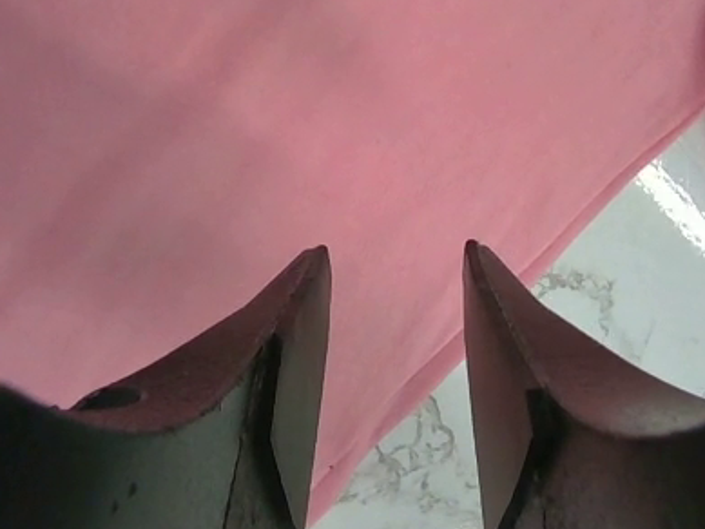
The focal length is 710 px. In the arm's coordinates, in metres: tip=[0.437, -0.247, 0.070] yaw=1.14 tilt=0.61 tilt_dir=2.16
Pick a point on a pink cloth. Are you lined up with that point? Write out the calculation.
Pink cloth: at (178, 13)
Where the gripper would land if lowered straight down: (325, 174)
Offset right in the picture ≈ -0.034 m
Offset up in the picture ≈ 0.047 m
Picture right, in the arm's axes = (cos(yaw), sin(yaw)) = (cos(1.14), sin(1.14)) = (0.418, 0.909)
Picture up, in the arm's axes = (-sin(yaw), cos(yaw)) = (-0.909, 0.418)
Move = offset right · picture right + offset up · picture up = -0.034 · (0.418, 0.909) + 0.047 · (-0.909, 0.418) = (-0.057, -0.011) m
Target = tip + move = (0.437, -0.247) + (-0.057, -0.011) = (0.380, -0.258) m
Distance to move = √((-0.057)² + (-0.011)²) = 0.058 m
Lined up (within 0.02 m)? 0.058 ≥ 0.02, so no
